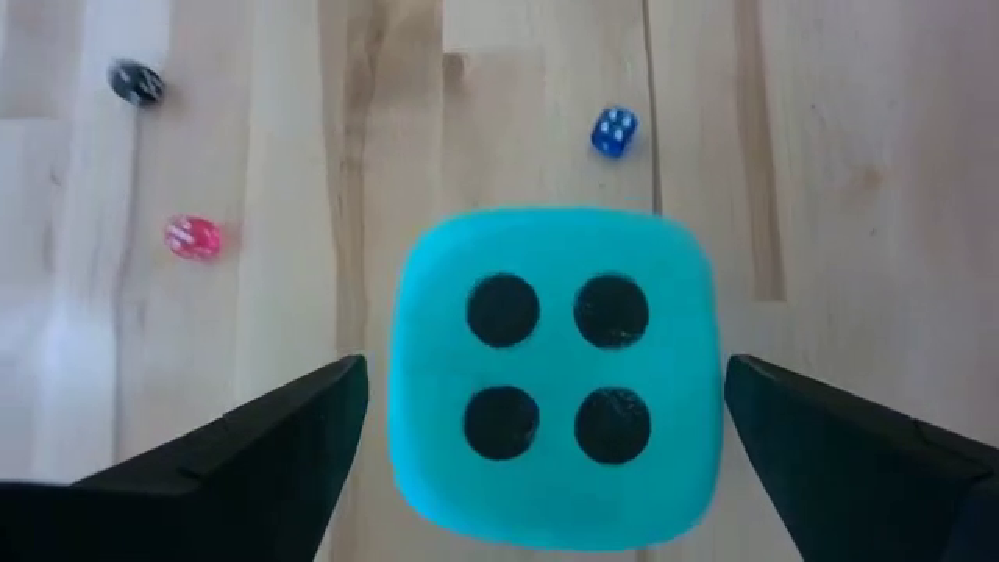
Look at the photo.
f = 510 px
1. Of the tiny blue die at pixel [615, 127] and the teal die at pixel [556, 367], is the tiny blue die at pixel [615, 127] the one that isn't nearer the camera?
yes
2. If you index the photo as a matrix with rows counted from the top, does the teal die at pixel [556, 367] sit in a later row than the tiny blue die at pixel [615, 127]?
yes
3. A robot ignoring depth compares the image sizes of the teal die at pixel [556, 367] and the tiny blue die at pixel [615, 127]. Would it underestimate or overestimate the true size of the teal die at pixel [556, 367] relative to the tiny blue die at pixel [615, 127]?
overestimate
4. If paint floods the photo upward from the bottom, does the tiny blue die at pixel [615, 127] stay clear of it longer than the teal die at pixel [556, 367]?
yes
